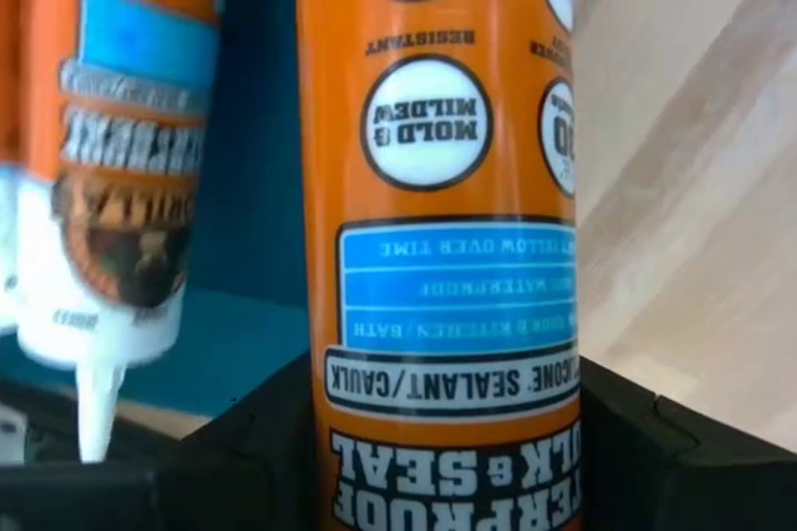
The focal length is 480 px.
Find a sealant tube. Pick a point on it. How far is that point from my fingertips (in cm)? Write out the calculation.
Where the fingertips would meet: at (426, 354), depth ≈ 11.0 cm
Sealant tube: at (439, 252), depth ≈ 6.1 cm
Forward = object depth − fingertip depth = 6.1 − 11.0 = -4.9 cm
Right of the fingertips ≈ -0.3 cm
Down from the fingertips ≈ -2.1 cm
Straight-line distance = √(forward² + right² + down²) = √((-4.9)² + (-0.3)² + (-2.1)²) = 5.3 cm
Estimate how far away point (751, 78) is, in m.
0.169
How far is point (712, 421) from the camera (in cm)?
6.6
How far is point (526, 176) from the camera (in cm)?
6.3
